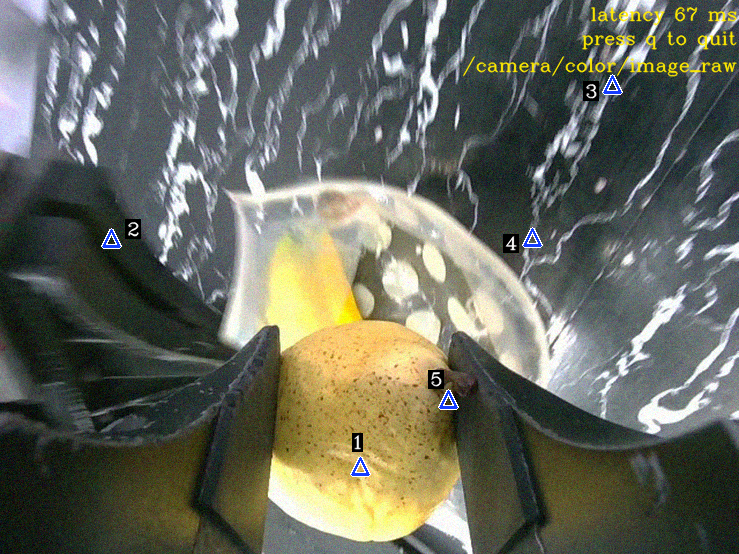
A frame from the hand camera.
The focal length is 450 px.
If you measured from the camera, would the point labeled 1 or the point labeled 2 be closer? The point labeled 1
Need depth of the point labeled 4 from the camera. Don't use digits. Thirty centimetres
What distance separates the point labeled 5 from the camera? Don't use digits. Twelve centimetres
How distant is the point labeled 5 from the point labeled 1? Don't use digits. Three centimetres
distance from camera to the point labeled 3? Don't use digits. Twenty-seven centimetres
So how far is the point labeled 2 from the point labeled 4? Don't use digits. Twenty-five centimetres
